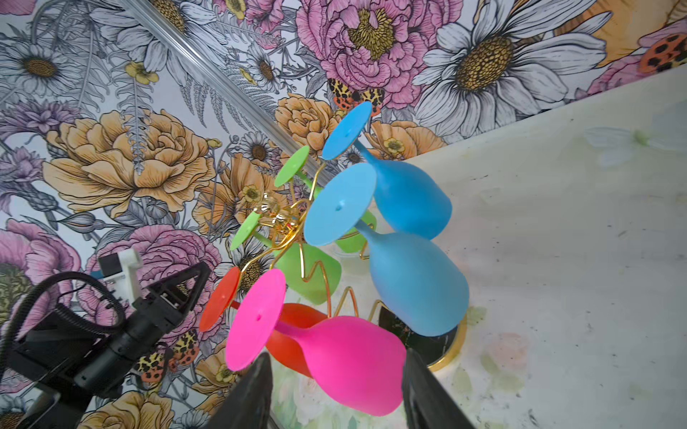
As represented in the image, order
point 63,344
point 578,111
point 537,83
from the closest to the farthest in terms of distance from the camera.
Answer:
point 63,344
point 578,111
point 537,83

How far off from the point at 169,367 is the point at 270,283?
690mm

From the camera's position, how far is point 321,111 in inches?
28.84

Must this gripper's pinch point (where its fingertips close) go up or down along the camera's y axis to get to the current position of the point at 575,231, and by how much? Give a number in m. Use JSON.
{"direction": "up", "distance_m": 0.045}

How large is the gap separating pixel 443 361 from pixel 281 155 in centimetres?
79.5

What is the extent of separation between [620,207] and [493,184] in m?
0.171

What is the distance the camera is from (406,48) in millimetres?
491

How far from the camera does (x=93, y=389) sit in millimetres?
324

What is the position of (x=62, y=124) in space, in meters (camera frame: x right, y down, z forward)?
(-0.647, -0.229, 0.569)

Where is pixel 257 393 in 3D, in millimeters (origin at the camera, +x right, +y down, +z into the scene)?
(-25, 48, 74)

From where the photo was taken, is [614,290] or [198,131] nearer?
[614,290]

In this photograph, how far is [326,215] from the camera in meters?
0.194

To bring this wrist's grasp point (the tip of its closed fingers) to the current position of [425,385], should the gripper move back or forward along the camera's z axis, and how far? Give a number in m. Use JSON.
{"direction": "back", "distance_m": 0.021}

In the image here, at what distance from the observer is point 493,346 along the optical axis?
330 mm

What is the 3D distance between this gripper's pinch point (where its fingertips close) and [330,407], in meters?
0.465

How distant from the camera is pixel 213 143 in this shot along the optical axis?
0.765m

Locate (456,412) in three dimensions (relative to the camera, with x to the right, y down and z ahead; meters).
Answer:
(0.032, 0.046, 0.064)

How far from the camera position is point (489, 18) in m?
0.401

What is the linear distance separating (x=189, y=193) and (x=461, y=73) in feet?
2.481

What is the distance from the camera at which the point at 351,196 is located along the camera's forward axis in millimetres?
181

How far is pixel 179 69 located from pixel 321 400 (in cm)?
91.5

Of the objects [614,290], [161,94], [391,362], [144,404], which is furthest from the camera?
[161,94]

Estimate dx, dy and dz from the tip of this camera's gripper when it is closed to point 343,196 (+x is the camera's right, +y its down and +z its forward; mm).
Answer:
(6, -73, 95)

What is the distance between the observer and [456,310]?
233 millimetres

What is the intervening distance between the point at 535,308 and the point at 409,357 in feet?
1.100

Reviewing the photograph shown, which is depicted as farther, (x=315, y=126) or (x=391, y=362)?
(x=315, y=126)
